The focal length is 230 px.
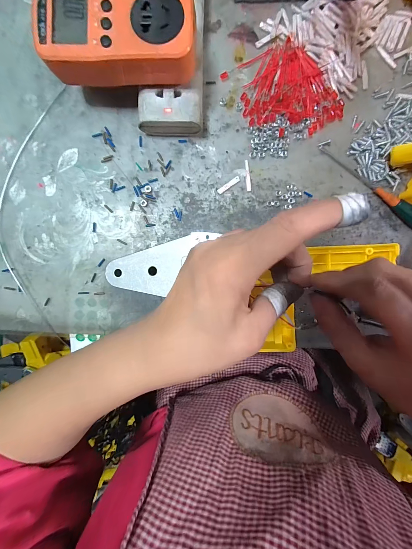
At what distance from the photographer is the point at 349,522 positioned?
0.534 ft

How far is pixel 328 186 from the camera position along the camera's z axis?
0.815 ft

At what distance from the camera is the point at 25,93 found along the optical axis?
0.242 metres

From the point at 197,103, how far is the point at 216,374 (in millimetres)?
342

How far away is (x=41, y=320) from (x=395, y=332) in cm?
30.8

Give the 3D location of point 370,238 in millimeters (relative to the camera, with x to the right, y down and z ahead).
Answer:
(183, -41, 249)

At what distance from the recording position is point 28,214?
0.249 meters

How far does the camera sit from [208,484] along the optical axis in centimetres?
18.7

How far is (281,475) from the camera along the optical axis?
18.9 cm

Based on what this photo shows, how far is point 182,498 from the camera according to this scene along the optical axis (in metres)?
0.178

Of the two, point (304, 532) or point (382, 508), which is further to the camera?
point (382, 508)

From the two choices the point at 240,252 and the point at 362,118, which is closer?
the point at 240,252

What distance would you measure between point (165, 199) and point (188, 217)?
0.102ft

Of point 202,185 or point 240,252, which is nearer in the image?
point 240,252

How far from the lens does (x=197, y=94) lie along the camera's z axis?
0.218 m

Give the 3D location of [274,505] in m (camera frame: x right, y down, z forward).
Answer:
(0.050, 0.165, 0.170)

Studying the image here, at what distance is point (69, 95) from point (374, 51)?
1.077ft

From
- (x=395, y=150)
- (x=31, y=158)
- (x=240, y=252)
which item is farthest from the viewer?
(x=31, y=158)

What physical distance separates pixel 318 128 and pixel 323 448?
1.073 feet

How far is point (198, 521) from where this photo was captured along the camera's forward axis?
16.6 centimetres

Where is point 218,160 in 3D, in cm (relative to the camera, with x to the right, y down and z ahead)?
(1.4, -12.4, 24.7)

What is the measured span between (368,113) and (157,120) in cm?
22.6

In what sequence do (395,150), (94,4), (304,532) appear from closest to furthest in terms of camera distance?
(304,532) < (94,4) < (395,150)
